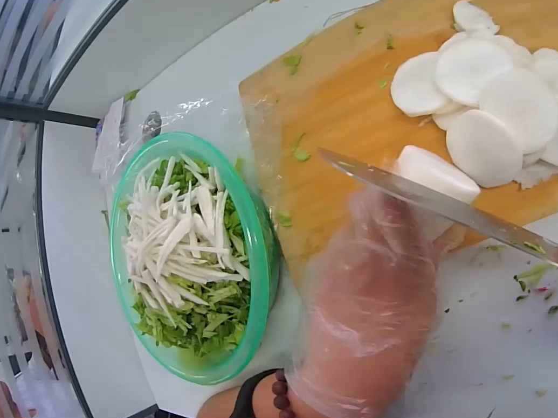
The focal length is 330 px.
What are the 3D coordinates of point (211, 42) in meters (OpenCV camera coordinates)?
(-0.097, -0.207, 0.380)

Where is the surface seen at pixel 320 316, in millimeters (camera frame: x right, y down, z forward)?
(22, 61, 180)

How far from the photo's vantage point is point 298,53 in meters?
0.285

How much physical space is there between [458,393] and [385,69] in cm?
28.0

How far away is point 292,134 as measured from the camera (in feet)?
0.942

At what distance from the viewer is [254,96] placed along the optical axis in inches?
12.32

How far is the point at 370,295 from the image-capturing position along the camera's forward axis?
0.550 ft

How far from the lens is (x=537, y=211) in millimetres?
175

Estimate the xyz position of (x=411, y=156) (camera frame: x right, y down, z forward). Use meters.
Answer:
(0.080, -0.032, 0.188)

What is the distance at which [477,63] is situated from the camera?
0.173m

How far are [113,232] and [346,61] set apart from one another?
0.314 m

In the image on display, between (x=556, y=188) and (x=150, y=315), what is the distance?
0.373 metres

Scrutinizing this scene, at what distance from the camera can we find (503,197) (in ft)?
0.615

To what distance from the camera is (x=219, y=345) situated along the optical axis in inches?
11.77

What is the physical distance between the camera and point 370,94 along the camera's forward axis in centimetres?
24.7
